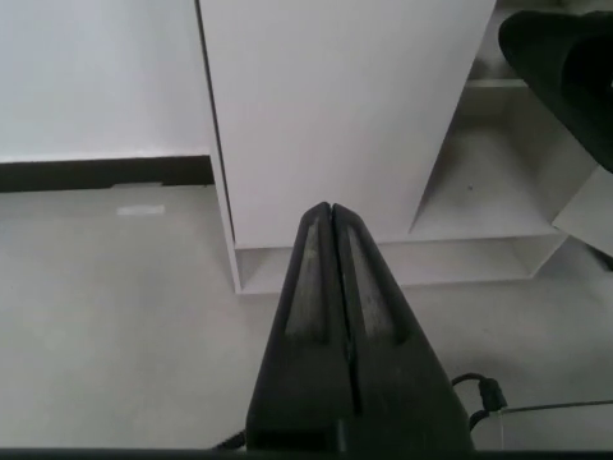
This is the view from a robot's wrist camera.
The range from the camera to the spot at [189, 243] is 0.697 meters.
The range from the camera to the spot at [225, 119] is 0.386 meters.
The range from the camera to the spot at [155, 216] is 0.720 meters.
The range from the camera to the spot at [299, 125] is 0.401 meters.
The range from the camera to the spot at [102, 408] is 0.516 meters.
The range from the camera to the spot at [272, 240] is 0.516 meters.
